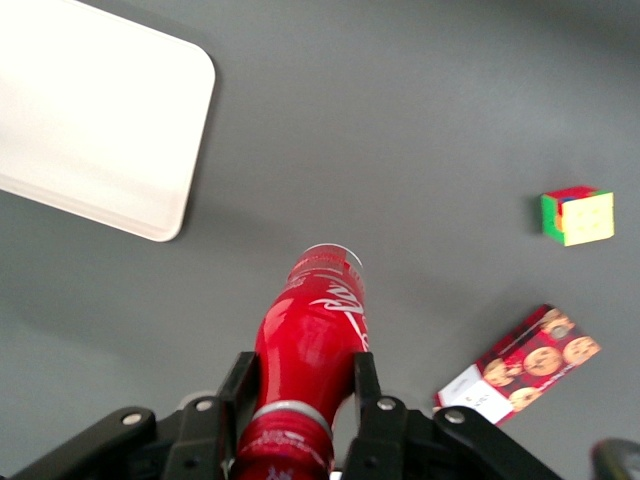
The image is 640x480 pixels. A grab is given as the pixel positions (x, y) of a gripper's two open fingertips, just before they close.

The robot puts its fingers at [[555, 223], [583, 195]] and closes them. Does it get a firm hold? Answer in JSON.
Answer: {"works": false, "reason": "too_narrow"}

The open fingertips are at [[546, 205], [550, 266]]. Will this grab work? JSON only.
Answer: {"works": false, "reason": "finger_hits_object"}

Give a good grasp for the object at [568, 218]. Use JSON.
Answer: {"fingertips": [[543, 235], [596, 182]]}

